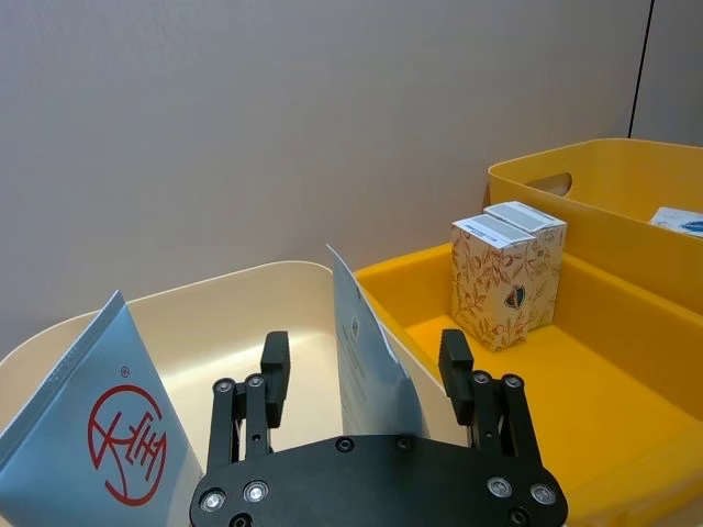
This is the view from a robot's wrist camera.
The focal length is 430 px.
The carton seen at column 491, row 296 — how wide is it in reality?
Options: 6.5 centimeters | 4.7 centimeters
6.5 centimeters
How much does the carton seen at column 491, row 296 measure along its longest side?
Options: 11.0 centimeters | 17.9 centimeters
11.0 centimeters
